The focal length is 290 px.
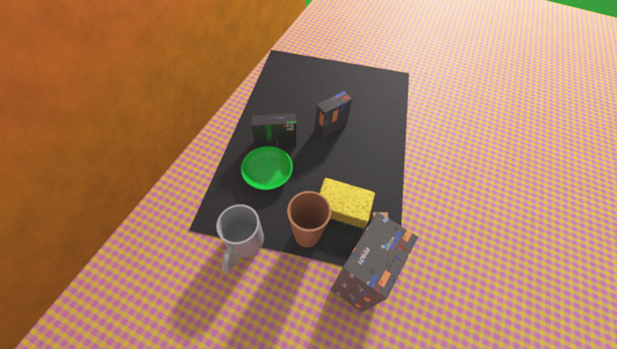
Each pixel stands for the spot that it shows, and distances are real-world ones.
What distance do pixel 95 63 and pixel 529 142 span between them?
95.2cm

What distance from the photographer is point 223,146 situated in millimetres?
628

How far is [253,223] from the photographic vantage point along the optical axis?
531mm

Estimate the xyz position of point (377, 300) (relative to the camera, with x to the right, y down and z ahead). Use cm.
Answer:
(8.7, 15.9, 36.3)

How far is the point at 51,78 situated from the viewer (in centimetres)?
51.5

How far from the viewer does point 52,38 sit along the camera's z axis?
19.45 inches

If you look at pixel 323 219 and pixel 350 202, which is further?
pixel 350 202

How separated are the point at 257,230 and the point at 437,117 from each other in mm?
511

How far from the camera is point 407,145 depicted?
0.65 metres

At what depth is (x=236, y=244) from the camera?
442 millimetres

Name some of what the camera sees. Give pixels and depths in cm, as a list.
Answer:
- sponge [348,203]: 52.1 cm
- box [332,114]: 59.8 cm
- cup [308,217]: 51.5 cm

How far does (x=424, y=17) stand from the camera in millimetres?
916

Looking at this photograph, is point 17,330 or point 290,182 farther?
point 17,330

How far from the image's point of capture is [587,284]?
0.50 m

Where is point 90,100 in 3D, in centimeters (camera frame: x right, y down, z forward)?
(-45.1, -15.3, 59.7)

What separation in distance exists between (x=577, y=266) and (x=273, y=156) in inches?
23.65

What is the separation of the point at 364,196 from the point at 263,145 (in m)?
0.24

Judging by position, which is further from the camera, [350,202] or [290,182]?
[290,182]
